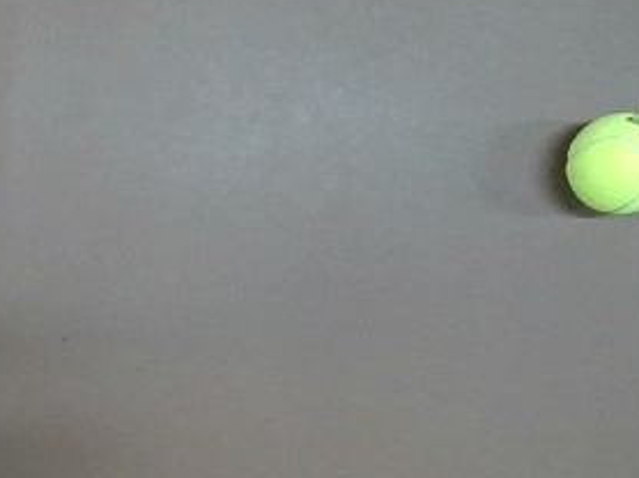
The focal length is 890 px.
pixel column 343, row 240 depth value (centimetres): 63.8
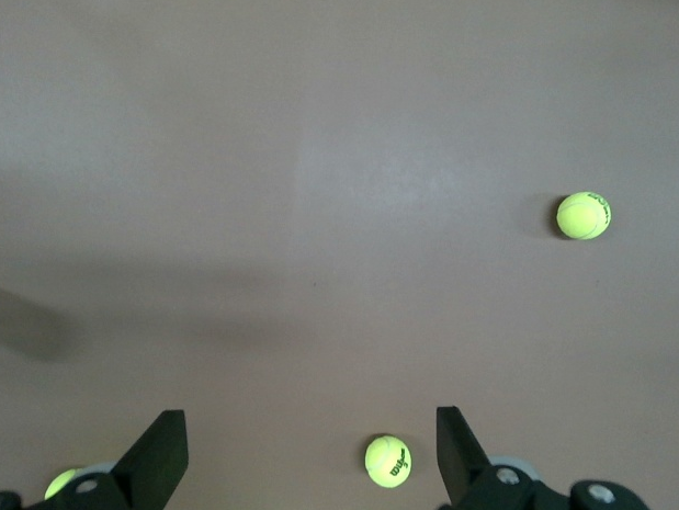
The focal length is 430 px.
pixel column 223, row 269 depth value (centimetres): 62.0
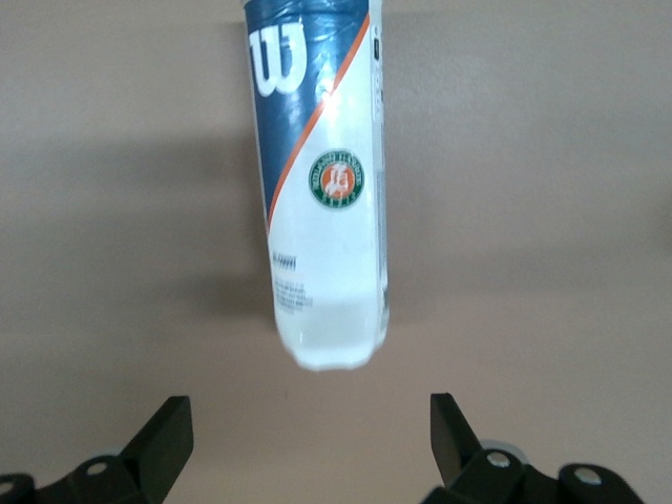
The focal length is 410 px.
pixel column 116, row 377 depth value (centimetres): 32.0
